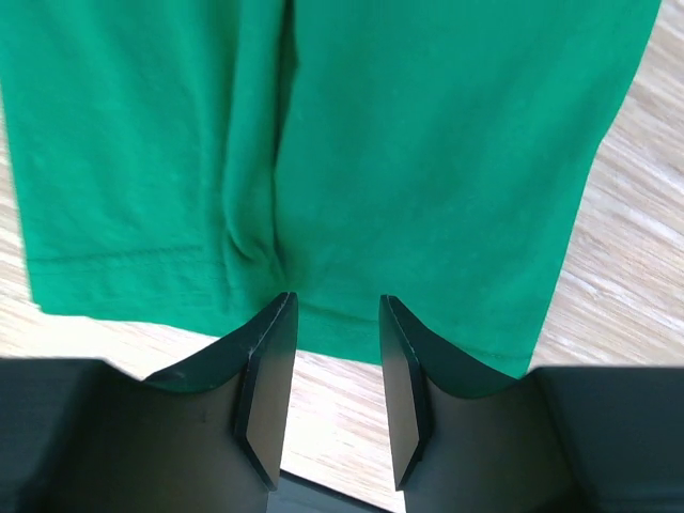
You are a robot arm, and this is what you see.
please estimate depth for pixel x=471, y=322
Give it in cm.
about 18.4cm
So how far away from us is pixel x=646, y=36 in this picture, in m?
about 0.136m
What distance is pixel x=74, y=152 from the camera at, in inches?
about 6.3in
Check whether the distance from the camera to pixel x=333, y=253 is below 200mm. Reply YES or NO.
YES
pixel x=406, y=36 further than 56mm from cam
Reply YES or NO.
YES
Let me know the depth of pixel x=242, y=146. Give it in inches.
about 5.7in
